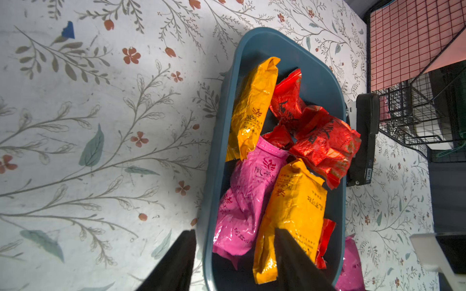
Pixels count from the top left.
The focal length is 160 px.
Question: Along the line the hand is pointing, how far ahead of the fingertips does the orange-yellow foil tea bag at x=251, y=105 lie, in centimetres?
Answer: 8.9 cm more.

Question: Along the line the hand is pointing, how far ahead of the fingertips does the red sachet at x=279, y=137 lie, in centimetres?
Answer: 11.9 cm more.

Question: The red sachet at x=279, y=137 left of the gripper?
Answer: no

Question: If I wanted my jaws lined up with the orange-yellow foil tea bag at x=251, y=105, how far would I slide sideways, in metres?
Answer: Approximately 0.018 m to the right.

